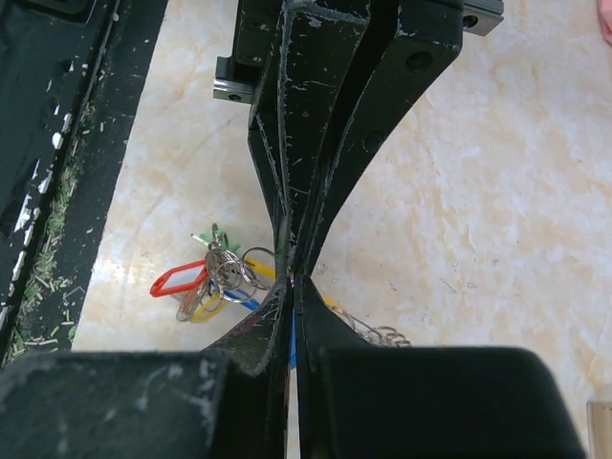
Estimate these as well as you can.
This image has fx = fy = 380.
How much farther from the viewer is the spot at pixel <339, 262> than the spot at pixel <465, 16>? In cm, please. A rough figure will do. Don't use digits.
Twenty centimetres
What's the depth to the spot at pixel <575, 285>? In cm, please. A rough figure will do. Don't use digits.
Thirty-eight centimetres
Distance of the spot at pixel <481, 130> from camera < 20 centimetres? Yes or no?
No
